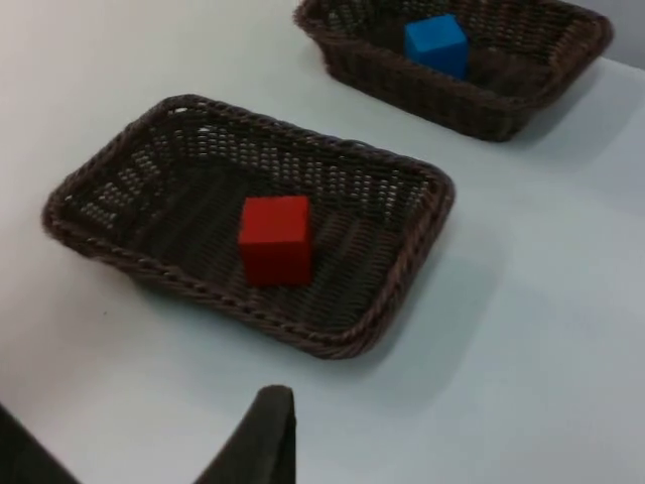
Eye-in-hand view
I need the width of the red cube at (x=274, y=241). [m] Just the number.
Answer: 0.053
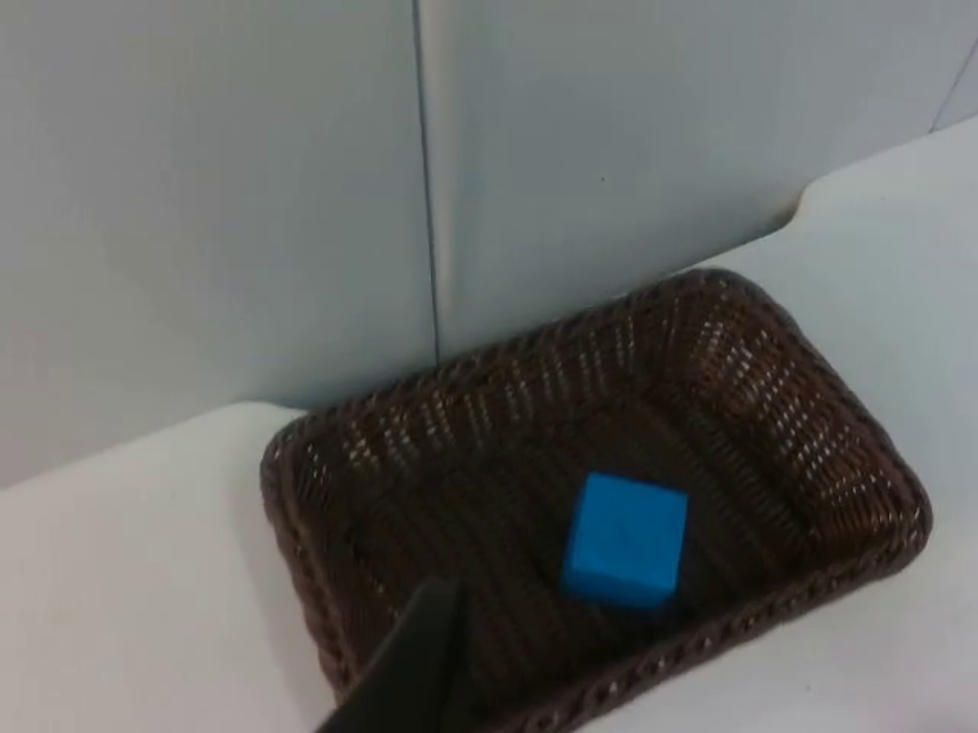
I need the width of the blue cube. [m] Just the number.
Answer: 0.052
